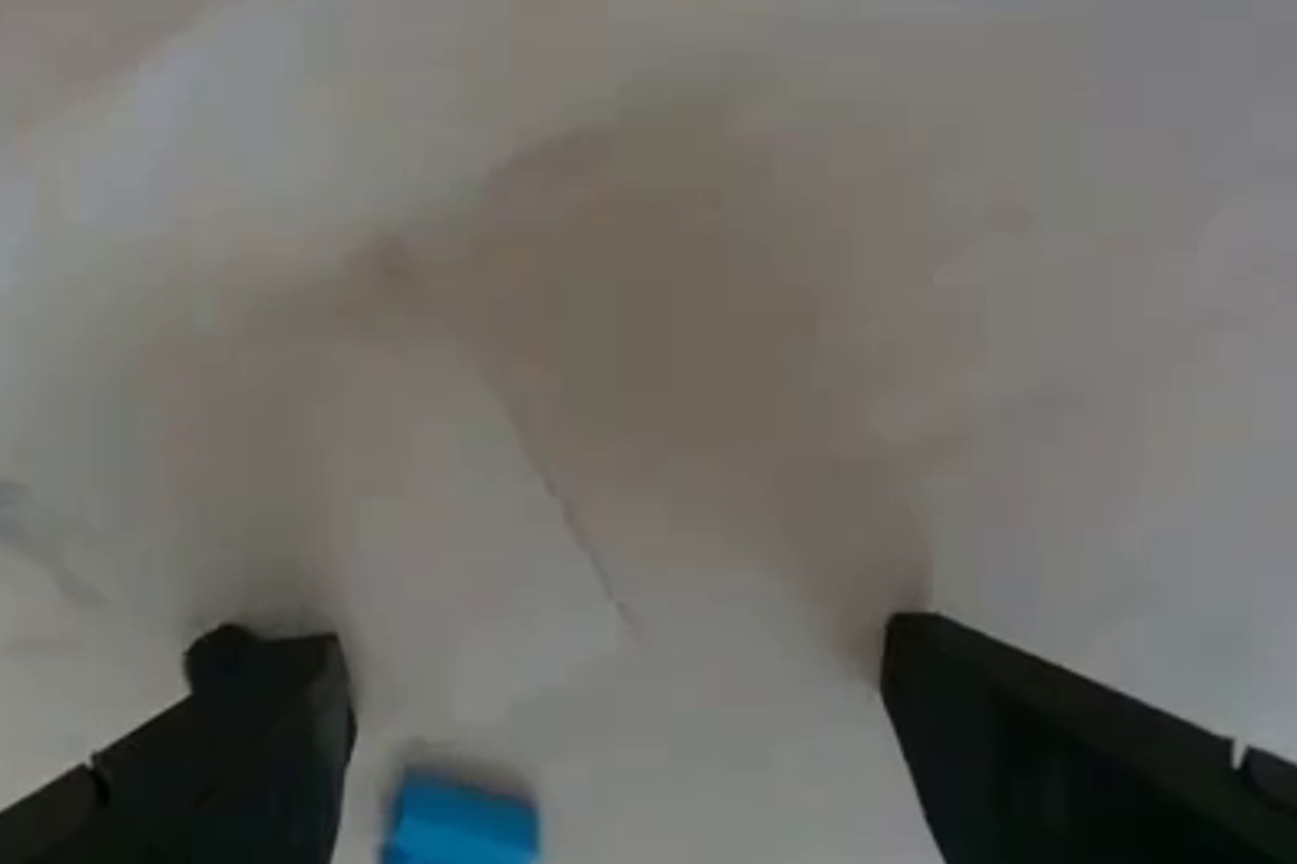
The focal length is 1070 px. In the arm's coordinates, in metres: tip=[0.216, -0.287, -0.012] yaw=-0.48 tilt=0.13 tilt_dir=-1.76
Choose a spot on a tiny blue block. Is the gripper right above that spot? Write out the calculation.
Tiny blue block: at (454, 832)
Going straight down, the gripper lands at: (617, 654)
Gap right in the picture: about -0.016 m
Gap up in the picture: about -0.016 m
Picture right, in the arm's axes = (cos(yaw), sin(yaw)) = (cos(-0.48), sin(-0.48)) = (0.887, -0.462)
Picture up, in the arm's axes = (-sin(yaw), cos(yaw)) = (0.462, 0.887)
Move = gap right * picture right + gap up * picture up = -0.016 * (0.887, -0.462) + (-0.016) * (0.462, 0.887) = (-0.022, -0.007) m
New position = tip + move = (0.216, -0.287) + (-0.022, -0.007) = (0.194, -0.294) m
Distance to move = sqrt((-0.022)^2 + (-0.007)^2) = 0.023 m
Lined up (within 0.02 m)? 0.023 >= 0.02, so no
